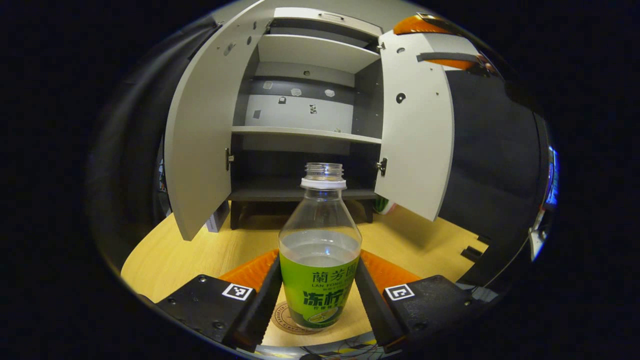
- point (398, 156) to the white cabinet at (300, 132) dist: 11 inches.
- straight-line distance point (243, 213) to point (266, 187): 6 inches.
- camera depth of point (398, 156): 16 inches.
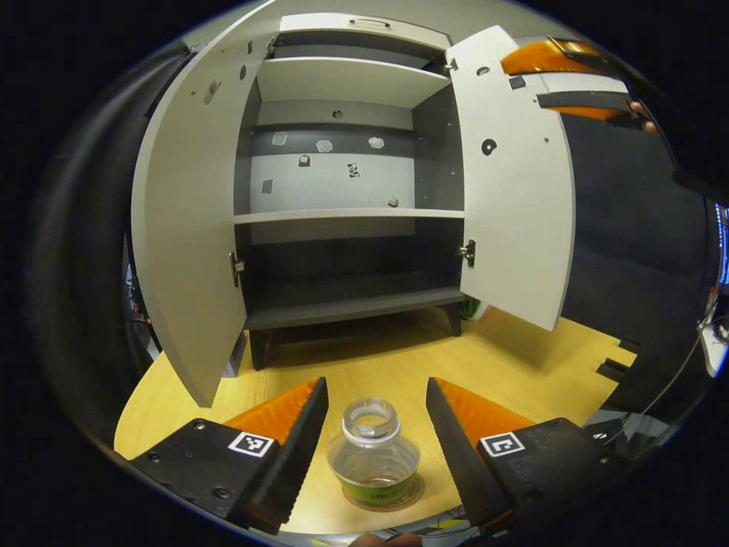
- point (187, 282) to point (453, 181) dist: 22 inches.
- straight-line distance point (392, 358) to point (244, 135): 25 inches.
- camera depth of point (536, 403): 11 inches.
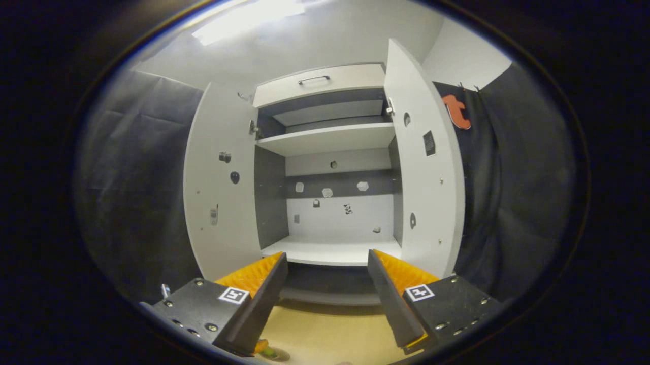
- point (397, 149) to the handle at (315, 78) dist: 16 inches.
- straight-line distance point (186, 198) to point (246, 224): 9 inches.
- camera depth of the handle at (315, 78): 19 inches.
